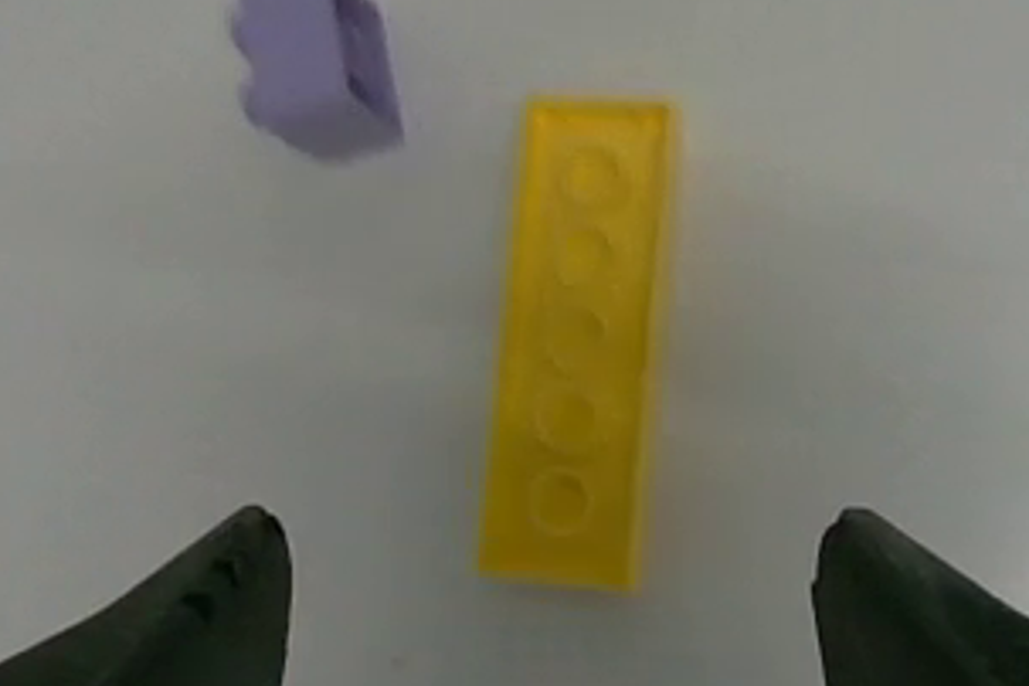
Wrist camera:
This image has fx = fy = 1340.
Question: To list the purple lego seen at <307, 35> after the long yellow lego seen at <596, 188> when naming things across the image from one edge to the other, which edge, left or right, do you begin at?
Answer: Right.

Question: Which direction, left or right, is a sideways-moving arm going if it passes over the long yellow lego seen at <596, 188> before the purple lego seen at <307, 35>?
Answer: Left.

